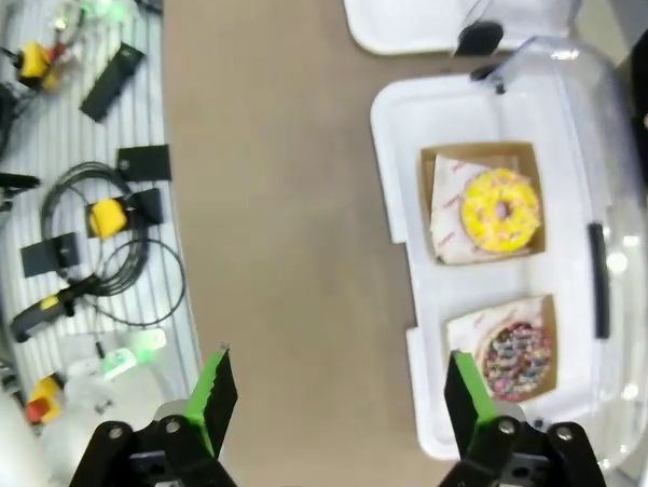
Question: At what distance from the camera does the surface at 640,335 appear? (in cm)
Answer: ~36.3 centimetres.

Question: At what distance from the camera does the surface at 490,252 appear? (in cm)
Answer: ~41.9 centimetres.

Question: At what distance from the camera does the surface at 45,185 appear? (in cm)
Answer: ~61.0 centimetres.

